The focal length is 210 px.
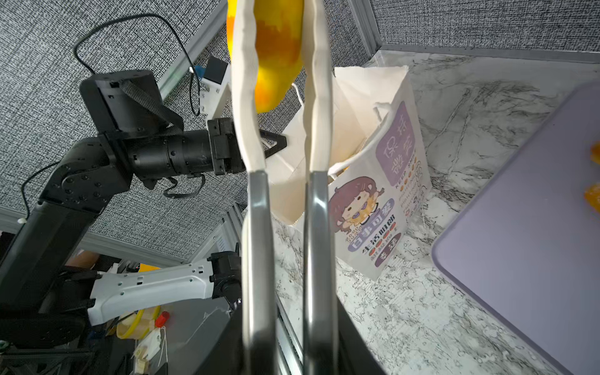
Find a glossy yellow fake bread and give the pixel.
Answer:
(276, 48)

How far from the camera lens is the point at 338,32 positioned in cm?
69.3

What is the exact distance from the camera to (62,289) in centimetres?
33.1

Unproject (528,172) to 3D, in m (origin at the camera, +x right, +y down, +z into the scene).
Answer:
(0.382, -0.011, 0.337)

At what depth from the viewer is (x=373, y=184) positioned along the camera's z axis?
257mm

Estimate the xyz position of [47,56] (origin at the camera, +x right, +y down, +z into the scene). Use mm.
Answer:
(-503, -239, 432)

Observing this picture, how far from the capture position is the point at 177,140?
0.910ft

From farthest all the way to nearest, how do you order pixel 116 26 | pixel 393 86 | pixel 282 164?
pixel 116 26 > pixel 282 164 > pixel 393 86

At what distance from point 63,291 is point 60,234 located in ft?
0.422

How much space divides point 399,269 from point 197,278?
1.284 ft

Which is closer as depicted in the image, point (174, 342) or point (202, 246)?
point (174, 342)

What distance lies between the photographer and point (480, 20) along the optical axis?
0.479 m

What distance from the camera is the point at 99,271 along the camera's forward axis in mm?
386

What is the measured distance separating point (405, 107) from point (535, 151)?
0.936ft

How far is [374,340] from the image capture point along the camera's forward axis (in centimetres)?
35.9

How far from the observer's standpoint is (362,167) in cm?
23.2

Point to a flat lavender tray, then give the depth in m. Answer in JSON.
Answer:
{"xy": [535, 211], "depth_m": 0.313}

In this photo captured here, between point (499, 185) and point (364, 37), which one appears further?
point (364, 37)

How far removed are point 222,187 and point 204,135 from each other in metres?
0.484
